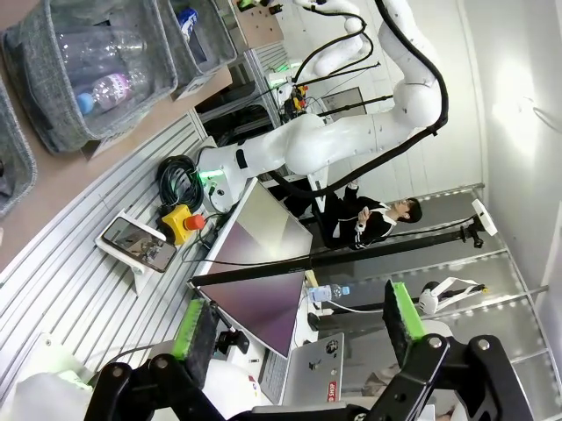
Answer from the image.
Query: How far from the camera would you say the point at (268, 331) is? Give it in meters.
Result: 0.93 m from the camera.
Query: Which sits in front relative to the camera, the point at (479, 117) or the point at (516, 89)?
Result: That would be the point at (516, 89).
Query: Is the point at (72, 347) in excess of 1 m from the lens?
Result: No
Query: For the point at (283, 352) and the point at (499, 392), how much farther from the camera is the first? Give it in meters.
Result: Roughly 0.89 m.
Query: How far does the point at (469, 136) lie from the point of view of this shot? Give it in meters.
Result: Somewhere near 3.21 m.
